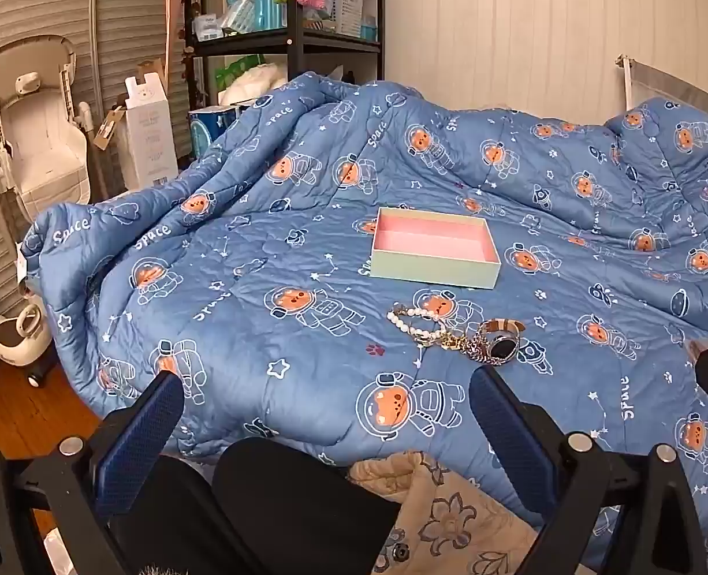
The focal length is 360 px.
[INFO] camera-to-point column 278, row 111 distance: 742 millimeters
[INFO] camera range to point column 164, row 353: 399 millimeters
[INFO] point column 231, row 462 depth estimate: 326 millimeters
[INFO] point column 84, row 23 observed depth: 902 millimeters
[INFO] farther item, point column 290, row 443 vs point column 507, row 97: point column 507, row 97
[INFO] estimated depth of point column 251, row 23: 933 millimeters
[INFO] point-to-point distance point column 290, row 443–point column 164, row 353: 195 millimeters
